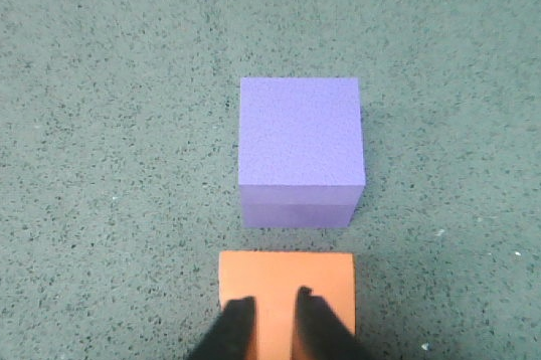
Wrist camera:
For a two-finger grasp, how wide is the purple cube at (x=301, y=179) in inches? Reply in plain English.
=> The width of the purple cube at (x=301, y=179) is 2.3 inches.
Tell me how far into the scene the purple cube at (x=301, y=179) sits, measured from the camera. Use inches. Reply in plain English.
=> In camera coordinates, the purple cube at (x=301, y=179) has a depth of 9.1 inches.
